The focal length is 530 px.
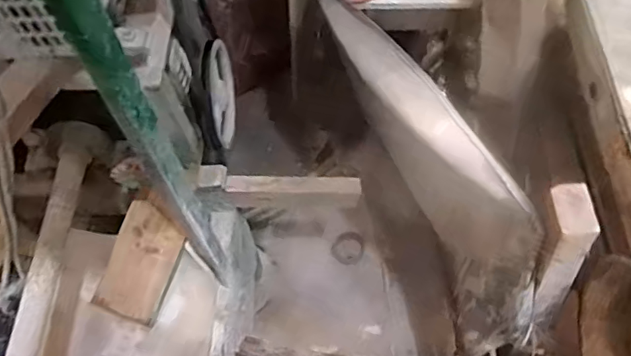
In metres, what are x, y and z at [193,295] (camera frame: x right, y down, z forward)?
(-0.222, 0.216, 0.974)

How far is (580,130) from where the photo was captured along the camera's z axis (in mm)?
988

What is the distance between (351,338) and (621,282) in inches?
27.87

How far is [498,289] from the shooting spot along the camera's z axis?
92.4 centimetres

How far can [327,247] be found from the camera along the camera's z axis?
4.880 feet

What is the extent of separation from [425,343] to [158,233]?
0.676 meters

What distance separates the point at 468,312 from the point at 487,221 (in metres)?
0.264

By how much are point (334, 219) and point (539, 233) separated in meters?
0.807

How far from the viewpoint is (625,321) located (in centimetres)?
82.6

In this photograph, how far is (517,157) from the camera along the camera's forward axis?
1040mm

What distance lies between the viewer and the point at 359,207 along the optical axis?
1.501 meters

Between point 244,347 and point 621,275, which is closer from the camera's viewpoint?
point 621,275

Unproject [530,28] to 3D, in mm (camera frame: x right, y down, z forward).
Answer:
(366, -252, 881)

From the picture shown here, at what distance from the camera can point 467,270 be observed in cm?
100.6

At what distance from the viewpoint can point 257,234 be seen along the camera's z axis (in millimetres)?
1480

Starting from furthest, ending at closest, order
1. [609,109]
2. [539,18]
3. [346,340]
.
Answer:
[346,340] > [539,18] > [609,109]

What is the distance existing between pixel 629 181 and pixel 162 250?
78.3 centimetres

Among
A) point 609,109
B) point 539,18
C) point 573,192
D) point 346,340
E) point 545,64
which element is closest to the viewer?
point 573,192

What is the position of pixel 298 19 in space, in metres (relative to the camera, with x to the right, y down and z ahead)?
(-0.040, -0.401, 1.355)

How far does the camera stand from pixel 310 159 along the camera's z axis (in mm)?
1580

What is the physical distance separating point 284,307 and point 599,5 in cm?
100.5

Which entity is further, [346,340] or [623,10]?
[346,340]

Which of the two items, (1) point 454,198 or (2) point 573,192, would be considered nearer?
(2) point 573,192
